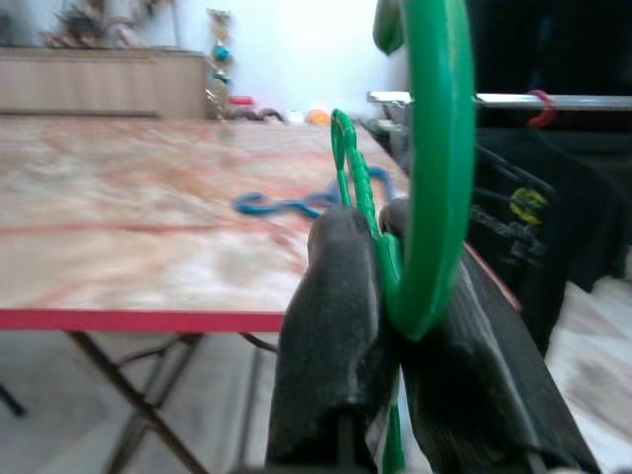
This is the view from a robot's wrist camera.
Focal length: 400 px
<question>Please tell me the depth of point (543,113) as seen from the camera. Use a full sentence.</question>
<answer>The camera is separated from point (543,113) by 31.1in.</answer>
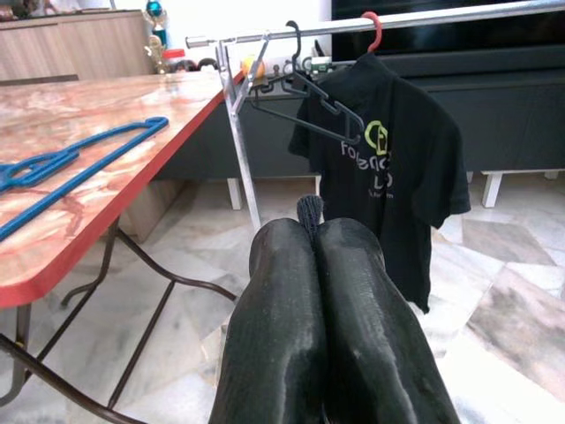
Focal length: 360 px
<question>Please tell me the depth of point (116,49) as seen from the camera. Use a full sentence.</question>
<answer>The camera is separated from point (116,49) by 53.3in.</answer>
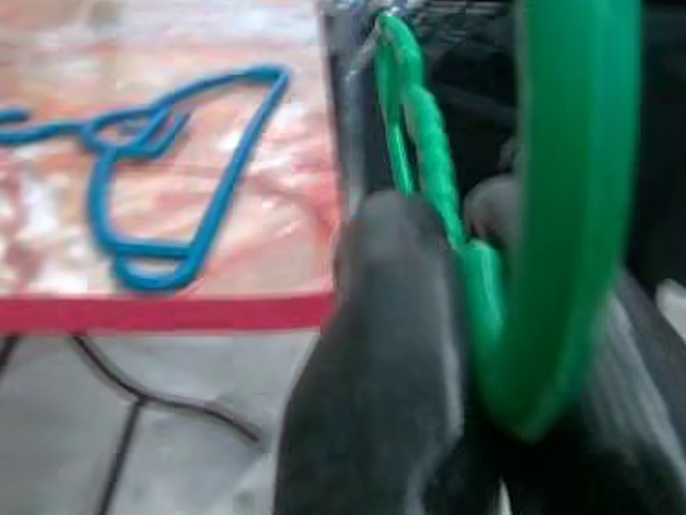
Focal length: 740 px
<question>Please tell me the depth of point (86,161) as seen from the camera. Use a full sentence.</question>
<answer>The camera is separated from point (86,161) by 16.6in.</answer>
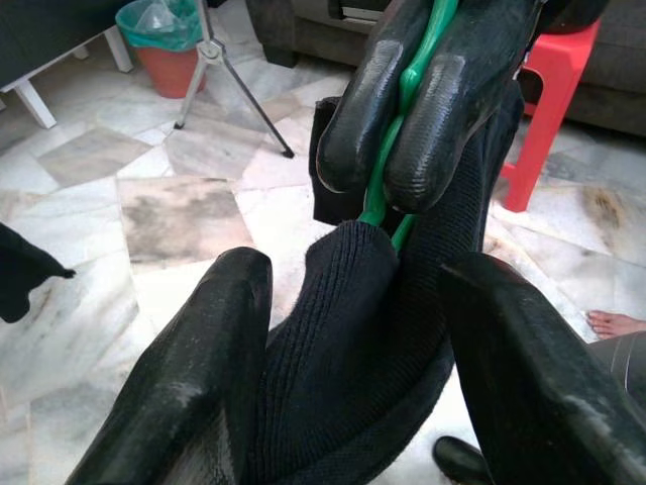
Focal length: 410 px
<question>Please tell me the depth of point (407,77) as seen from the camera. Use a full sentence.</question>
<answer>The camera is separated from point (407,77) by 3.8in.</answer>
